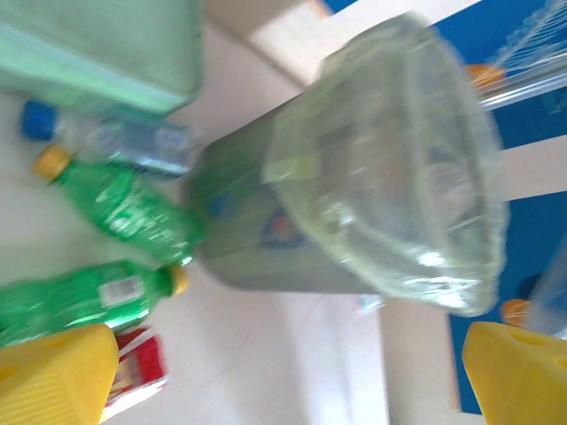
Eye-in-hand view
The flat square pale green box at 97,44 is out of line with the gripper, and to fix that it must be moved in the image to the right.
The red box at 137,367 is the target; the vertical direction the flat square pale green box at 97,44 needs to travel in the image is down.
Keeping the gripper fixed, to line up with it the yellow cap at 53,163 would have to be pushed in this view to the right.
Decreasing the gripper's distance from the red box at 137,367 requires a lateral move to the left.
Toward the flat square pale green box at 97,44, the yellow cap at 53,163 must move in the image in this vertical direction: up.
